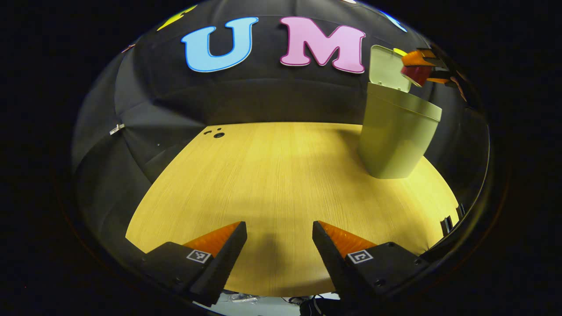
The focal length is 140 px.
Please estimate how far the wooden table located at <272, 175> lies from the bin located at <397, 134>. (in metres) Answer in JSON.
Answer: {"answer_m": 0.352}
Is the spot at <214, 210> farther from the camera than the spot at <291, 134>, or is it the other way around? Answer in JSON.
Answer: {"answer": "spot at <291, 134>"}
What's the z-distance of the spot at <294, 81> from the camera, in metres? Answer in JSON.
Answer: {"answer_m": 0.506}
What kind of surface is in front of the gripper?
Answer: A light wooden tabletop
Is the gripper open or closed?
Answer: The gripper is open, with a wide gap between its two fingers.
The wooden table located at <272, 175> or the bin located at <397, 134>, which one's closer? Answer in JSON.
Answer: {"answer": "bin"}
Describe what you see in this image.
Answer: A wide-angle view looks over a light wooden table, with two black and orange gripper fingers at the bottom. A pale green bin with its lid raised stands toward the right, and something orange and dark red is above it. Behind the table is a dark backdrop with a blue letter U and a pink letter M on it.
